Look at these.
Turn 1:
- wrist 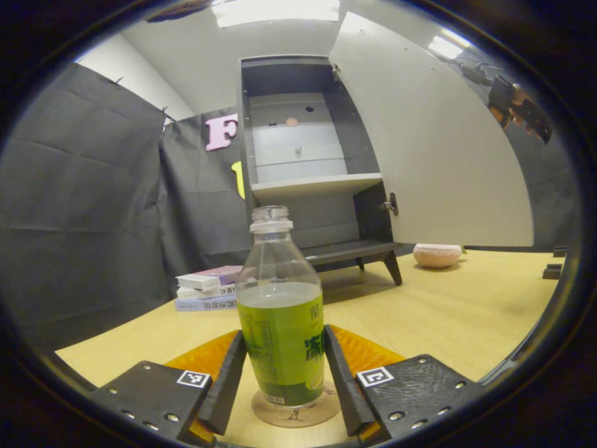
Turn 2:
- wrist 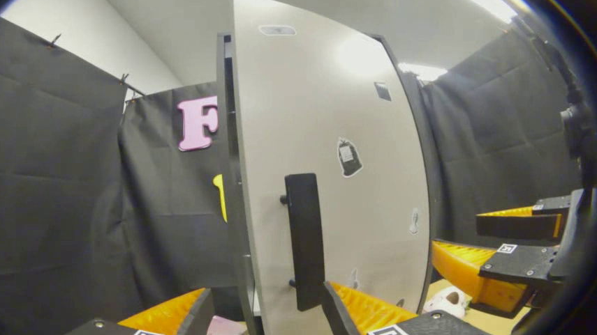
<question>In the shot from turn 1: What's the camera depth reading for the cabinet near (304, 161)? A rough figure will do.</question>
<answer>Approximately 78 cm.</answer>
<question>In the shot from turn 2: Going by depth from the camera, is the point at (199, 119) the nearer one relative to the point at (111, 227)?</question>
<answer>No.</answer>
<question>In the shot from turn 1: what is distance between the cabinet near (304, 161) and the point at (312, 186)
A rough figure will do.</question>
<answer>Approximately 31 cm.</answer>
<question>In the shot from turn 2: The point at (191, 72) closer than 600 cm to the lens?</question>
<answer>Yes.</answer>
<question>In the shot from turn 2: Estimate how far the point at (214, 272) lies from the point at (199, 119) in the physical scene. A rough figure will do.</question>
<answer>Approximately 89 cm.</answer>
